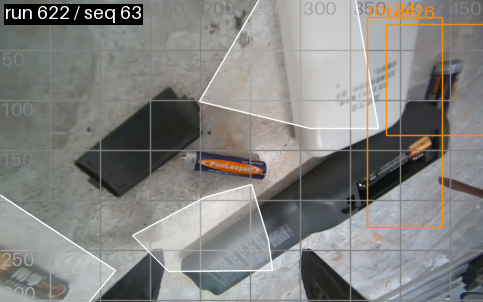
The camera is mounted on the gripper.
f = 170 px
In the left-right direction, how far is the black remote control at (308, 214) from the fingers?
0.047 m right.
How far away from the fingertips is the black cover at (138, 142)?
Approx. 0.074 m.
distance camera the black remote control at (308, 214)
Approx. 0.104 m.
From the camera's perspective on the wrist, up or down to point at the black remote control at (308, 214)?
Up.
